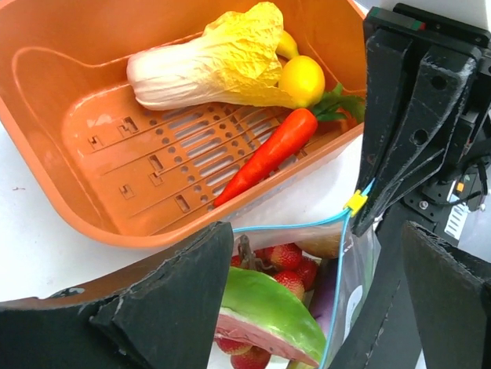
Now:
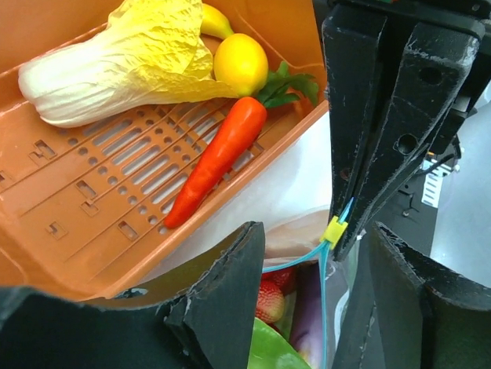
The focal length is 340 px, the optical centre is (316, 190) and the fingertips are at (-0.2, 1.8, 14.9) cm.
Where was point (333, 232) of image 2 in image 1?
[355, 202]
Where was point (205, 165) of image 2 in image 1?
[257, 159]
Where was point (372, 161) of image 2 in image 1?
[392, 149]
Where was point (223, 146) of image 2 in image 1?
[276, 146]
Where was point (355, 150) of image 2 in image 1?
[381, 139]
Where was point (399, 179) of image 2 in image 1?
[416, 174]
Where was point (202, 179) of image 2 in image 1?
[253, 171]
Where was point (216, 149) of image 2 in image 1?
[269, 147]
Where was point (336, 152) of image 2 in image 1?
[367, 140]
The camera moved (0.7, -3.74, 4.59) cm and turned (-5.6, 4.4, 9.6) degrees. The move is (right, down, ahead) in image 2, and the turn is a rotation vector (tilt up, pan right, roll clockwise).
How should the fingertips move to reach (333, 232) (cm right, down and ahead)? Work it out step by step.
In image 1: (355, 202)
Lens distortion: small
With the camera's turn undone = (355, 202) rotated by (5.6, -4.4, -9.6) degrees = (328, 164)
Disparity in y = 164 − 232 = -68 px
Pixels from centre = 164 − 190 = -26 px
Depth = (focal length × move down − pixels from centre × move ahead) ÷ disparity = (340 × (-3.74) − (-26) × 4.59) ÷ (-68) = (-1271.6 − (-119.34)) ÷ (-68) = -1152.26 ÷ (-68) = 16.9 cm
Right of the camera = (x − centre x) × depth ÷ focal length = (333 − 316) × 16.9 ÷ 340 = 0.8 cm
Down from the camera = (y − centre y) × depth ÷ focal length = (232 − 190) × 16.9 ÷ 340 = 2.1 cm
Offset = (right, down, depth) − fingertips = (0.8, 2.1, 16.9) − (-0.2, 1.8, 14.9) = (1.0, 0.3, 2.0) cm
Would closing now pinch that exact spot? maybe
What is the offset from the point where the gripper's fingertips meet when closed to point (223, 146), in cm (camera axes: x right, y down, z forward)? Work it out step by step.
In image 1: (276, 146)
Lens distortion: small
With the camera's turn undone = (276, 146) rotated by (5.6, -4.4, -9.6) degrees = (239, 121)
Disparity in y = 121 − 146 = -25 px
Pixels from centre = 121 − 190 = -69 px
Depth = (focal length × move down − pixels from centre × move ahead) ÷ disparity = (340 × (-3.74) − (-69) × 4.59) ÷ (-25) = (-1271.6 − (-316.71)) ÷ (-25) = -954.89 ÷ (-25) = 38.2 cm
Right of the camera = (x − centre x) × depth ÷ focal length = (223 − 316) × 38.2 ÷ 340 = -10.4 cm
Down from the camera = (y − centre y) × depth ÷ focal length = (146 − 190) × 38.2 ÷ 340 = -4.9 cm
Offset = (right, down, depth) − fingertips = (-10.4, -4.9, 38.2) − (-0.2, 1.8, 14.9) = (-10.2, -6.7, 23.3) cm
Would closing now pinch that exact spot? no
